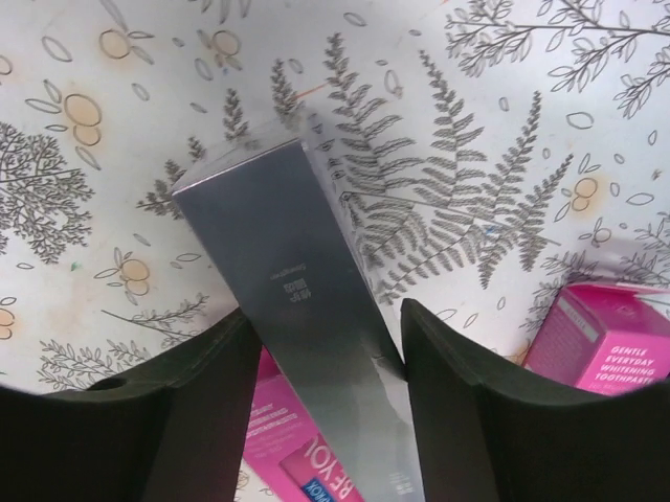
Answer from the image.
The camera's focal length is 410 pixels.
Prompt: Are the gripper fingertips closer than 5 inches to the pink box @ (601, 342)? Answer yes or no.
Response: Yes.

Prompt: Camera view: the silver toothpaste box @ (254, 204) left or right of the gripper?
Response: left

